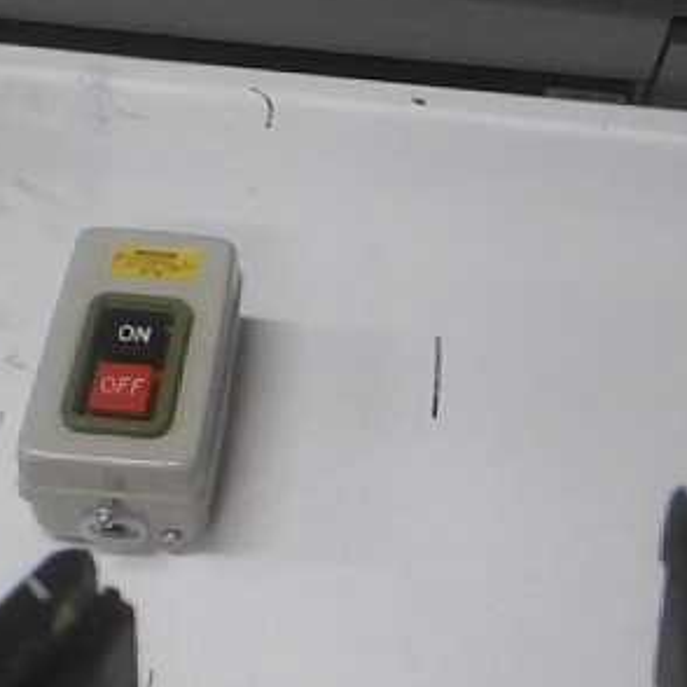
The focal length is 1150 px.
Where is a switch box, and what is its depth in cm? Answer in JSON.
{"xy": [127, 412], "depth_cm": 34.6}
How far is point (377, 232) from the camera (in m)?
0.472
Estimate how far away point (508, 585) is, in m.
0.377
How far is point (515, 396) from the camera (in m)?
0.426
